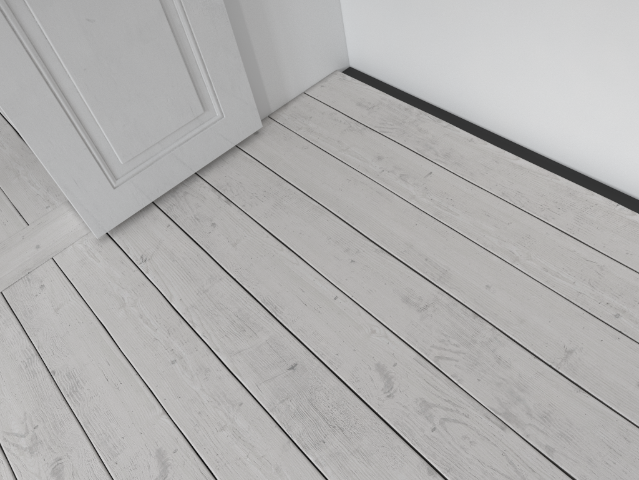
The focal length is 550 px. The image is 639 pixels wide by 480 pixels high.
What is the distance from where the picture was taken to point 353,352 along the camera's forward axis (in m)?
1.34

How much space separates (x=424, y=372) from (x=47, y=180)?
59.4 inches

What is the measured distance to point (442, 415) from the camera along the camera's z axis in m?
1.20

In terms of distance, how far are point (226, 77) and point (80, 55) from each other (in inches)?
17.9

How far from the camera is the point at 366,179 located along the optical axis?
1713mm

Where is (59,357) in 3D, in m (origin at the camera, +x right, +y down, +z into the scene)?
(-0.70, 0.32, 1.48)

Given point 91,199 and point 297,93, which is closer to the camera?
point 91,199

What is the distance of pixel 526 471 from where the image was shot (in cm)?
110

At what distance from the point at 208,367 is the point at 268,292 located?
25 cm

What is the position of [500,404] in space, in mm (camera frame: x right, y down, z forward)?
(391, 358, 1197)

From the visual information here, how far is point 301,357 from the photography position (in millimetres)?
1353

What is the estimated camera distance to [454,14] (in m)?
1.61

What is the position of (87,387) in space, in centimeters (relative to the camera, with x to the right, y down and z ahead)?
(-59, 38, 140)

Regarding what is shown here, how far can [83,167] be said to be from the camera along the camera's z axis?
1564 mm

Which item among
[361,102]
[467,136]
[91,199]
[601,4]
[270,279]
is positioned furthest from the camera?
[361,102]

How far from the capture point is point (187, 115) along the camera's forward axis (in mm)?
1708

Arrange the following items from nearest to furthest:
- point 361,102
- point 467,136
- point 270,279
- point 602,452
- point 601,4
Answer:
point 602,452, point 601,4, point 270,279, point 467,136, point 361,102

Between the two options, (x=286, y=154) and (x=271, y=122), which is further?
(x=271, y=122)

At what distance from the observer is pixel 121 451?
1.28 meters

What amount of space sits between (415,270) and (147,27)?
966 mm

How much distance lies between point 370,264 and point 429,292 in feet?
0.59

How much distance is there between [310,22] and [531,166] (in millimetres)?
902

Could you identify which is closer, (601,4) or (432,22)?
(601,4)
